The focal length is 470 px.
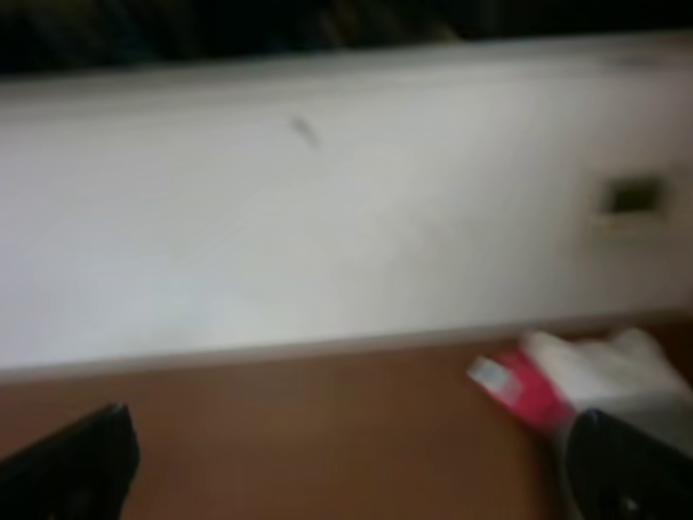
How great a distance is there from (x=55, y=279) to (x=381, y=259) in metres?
0.426

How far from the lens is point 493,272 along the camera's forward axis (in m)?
0.667

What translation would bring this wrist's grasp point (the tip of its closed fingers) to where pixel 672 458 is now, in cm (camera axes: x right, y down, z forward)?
(4.8, -0.5, -2.6)

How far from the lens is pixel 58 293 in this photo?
2.031 ft

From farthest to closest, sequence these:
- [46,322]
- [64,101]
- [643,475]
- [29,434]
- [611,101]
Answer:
[46,322] > [29,434] > [611,101] > [64,101] > [643,475]

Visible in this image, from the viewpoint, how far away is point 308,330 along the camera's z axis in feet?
2.286

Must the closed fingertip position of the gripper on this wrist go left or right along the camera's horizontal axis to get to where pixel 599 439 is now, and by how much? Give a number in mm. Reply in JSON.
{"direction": "right", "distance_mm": 45}

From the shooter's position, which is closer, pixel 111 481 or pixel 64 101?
pixel 111 481

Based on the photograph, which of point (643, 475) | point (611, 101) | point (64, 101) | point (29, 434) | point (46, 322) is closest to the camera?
point (643, 475)

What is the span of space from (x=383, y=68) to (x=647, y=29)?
0.997 feet

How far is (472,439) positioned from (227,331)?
36.5cm

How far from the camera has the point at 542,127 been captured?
1.792 feet

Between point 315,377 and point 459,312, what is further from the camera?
point 459,312

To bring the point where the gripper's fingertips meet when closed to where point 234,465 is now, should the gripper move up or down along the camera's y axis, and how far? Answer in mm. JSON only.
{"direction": "down", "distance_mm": 208}

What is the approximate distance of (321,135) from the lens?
529 millimetres

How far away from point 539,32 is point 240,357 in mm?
568

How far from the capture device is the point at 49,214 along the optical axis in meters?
0.553

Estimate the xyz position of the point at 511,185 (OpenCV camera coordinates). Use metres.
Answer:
(0.209, -0.094, 0.588)

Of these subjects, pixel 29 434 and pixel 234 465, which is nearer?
pixel 234 465

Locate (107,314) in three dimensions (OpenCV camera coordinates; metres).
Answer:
(-0.328, 0.075, 0.646)

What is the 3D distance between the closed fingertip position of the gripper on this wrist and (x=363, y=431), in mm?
520

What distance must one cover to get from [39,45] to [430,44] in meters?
0.403

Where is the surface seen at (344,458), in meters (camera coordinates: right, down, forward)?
(-0.002, 0.235, 0.555)

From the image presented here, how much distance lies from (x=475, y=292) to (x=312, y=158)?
1.038 ft

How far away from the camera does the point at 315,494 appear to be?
0.521m

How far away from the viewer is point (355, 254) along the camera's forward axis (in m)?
0.628

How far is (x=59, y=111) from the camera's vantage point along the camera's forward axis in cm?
48.9
